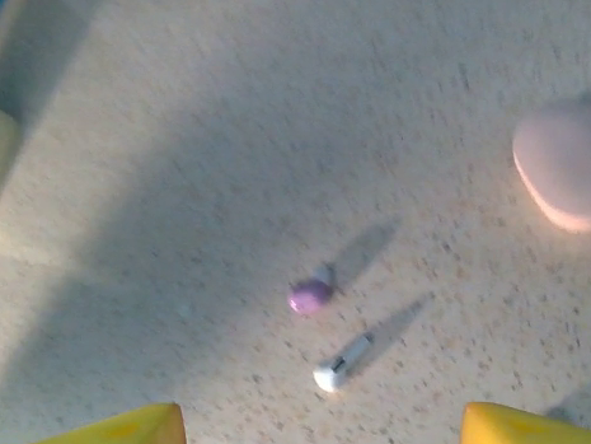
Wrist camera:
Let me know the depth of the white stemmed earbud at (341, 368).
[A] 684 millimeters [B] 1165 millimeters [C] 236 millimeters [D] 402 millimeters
C
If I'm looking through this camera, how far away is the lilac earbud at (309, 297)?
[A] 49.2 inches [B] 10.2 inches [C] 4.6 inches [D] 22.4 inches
B
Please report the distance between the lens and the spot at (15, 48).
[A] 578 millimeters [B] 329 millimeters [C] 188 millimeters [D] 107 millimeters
A
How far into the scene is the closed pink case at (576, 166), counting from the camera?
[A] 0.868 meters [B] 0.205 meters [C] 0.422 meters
B
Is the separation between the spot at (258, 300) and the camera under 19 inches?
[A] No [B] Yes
B
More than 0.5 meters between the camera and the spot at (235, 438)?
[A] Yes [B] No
B
